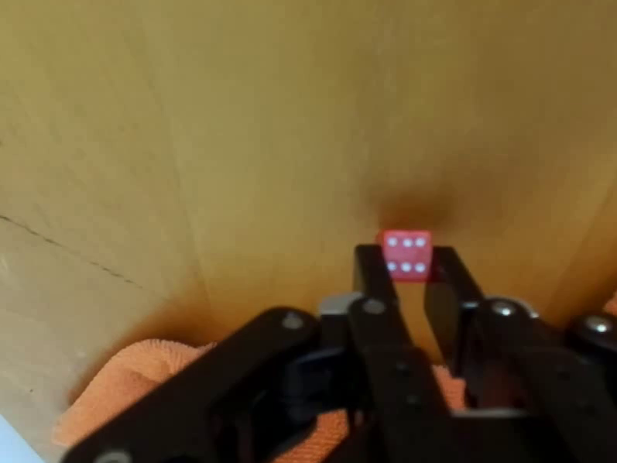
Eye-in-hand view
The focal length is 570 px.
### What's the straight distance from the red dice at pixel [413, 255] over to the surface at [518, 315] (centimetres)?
4.8 centimetres

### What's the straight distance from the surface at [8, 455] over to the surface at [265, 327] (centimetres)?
48.0 centimetres

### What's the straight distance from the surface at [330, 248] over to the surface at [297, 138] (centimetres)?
4.7 centimetres

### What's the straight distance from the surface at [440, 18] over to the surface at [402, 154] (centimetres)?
4.0 centimetres

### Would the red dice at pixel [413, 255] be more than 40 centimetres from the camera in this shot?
No

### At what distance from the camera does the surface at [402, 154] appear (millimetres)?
158 millimetres

